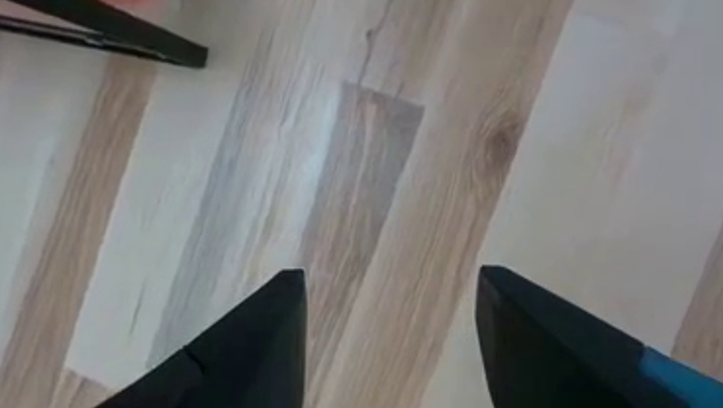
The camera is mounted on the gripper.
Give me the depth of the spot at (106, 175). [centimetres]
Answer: 31.7 cm
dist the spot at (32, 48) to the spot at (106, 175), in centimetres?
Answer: 8.1 cm
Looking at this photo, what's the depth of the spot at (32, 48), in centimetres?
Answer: 32.3 cm
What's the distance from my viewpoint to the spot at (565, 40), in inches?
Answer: 10.9 in
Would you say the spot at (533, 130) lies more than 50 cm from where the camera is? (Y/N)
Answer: N
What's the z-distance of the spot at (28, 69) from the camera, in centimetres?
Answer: 32.3 cm
